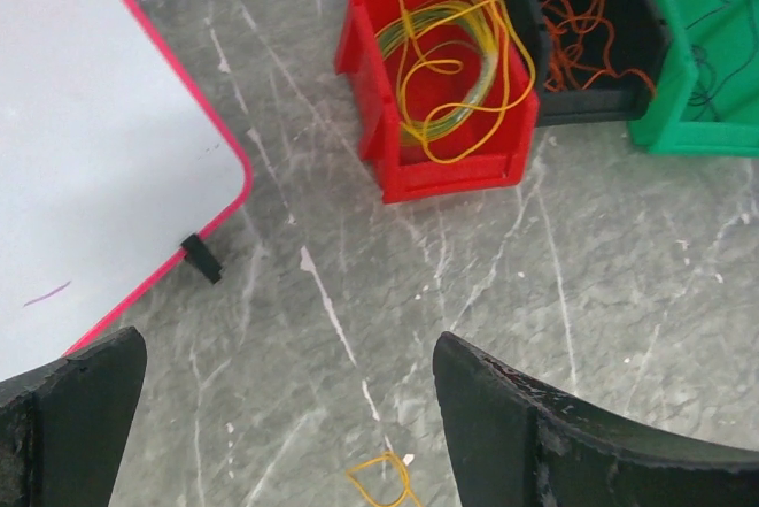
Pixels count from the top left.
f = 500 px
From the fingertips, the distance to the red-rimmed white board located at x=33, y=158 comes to 21.9cm.
